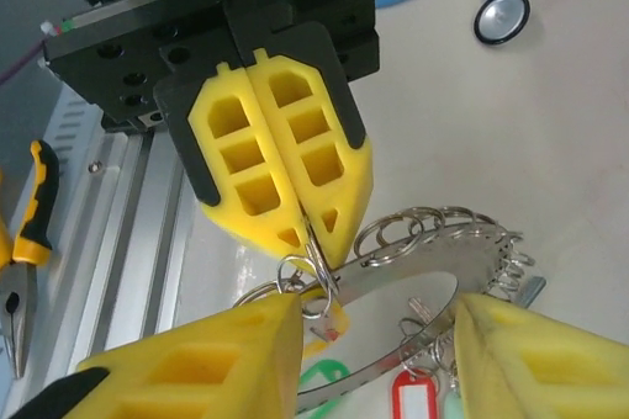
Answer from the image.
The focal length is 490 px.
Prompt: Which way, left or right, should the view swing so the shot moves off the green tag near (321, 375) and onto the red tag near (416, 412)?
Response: Right

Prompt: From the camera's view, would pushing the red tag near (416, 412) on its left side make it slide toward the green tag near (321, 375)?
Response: No

